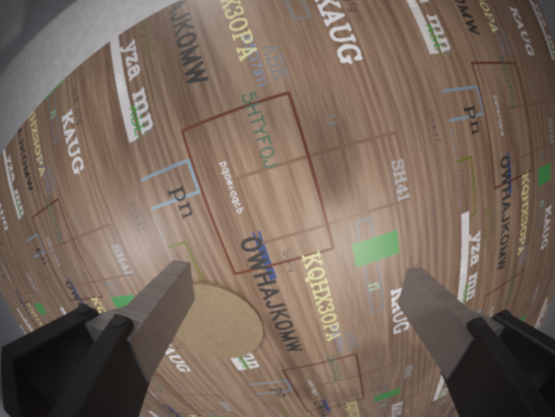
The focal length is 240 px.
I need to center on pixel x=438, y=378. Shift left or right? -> right
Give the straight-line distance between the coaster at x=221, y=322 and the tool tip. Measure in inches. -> roughly 5.0 inches
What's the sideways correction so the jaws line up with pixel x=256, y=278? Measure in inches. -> left by 1.1 inches
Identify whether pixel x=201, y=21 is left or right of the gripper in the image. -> left
